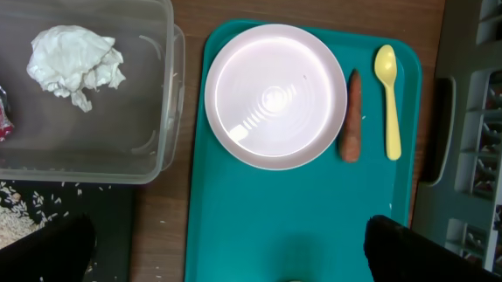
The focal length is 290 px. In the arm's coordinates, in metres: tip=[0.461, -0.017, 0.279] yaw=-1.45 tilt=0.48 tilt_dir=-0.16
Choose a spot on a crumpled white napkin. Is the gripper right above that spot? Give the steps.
Crumpled white napkin: pixel (75, 62)
Where the gripper would land: (200, 151)
Error right in the image ≈ -0.139 m
Error up in the image ≈ 0.102 m
Image right, in the arm's axes = (cos(yaw), sin(yaw)) = (cos(-1.45), sin(-1.45)) = (0.121, -0.993)
Image up, in the arm's axes = (-sin(yaw), cos(yaw)) = (0.993, 0.121)
Move = error right * image right + error up * image up = -0.139 * (0.121, -0.993) + 0.102 * (0.993, 0.121) = (0.084, 0.150) m
New position = tip + move = (0.461, -0.017) + (0.084, 0.150) = (0.545, 0.133) m
Length of the move = sqrt(0.084^2 + 0.150^2) = 0.172 m
Lined up (within 0.02 m)? 0.172 >= 0.02, so no
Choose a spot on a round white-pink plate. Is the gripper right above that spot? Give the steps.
Round white-pink plate: pixel (275, 96)
Where the gripper would land: (200, 151)
Error right in the image ≈ 0.100 m
Error up in the image ≈ 0.074 m
Image right, in the arm's axes = (cos(yaw), sin(yaw)) = (cos(-1.45), sin(-1.45)) = (0.121, -0.993)
Image up, in the arm's axes = (-sin(yaw), cos(yaw)) = (0.993, 0.121)
Move = error right * image right + error up * image up = 0.100 * (0.121, -0.993) + 0.074 * (0.993, 0.121) = (0.086, -0.090) m
New position = tip + move = (0.461, -0.017) + (0.086, -0.090) = (0.547, -0.107) m
Length of the move = sqrt(0.086^2 + (-0.090)^2) = 0.124 m
Lined up (within 0.02 m)? 0.124 >= 0.02, so no
